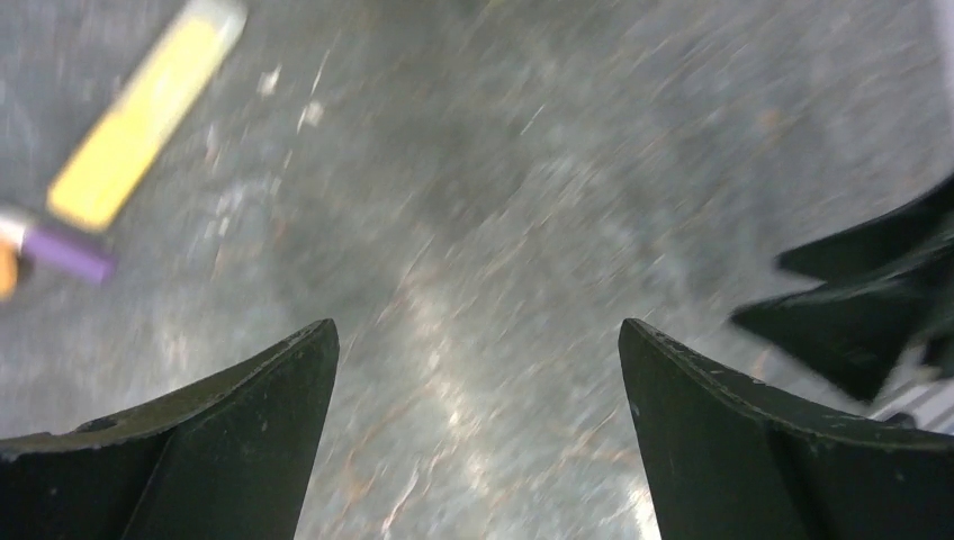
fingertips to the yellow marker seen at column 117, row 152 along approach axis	92 mm.
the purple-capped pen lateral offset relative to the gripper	Left 180 mm.
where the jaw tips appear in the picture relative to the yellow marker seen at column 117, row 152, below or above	Below.
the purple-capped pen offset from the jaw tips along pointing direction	57 mm.
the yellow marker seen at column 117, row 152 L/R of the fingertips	Left.
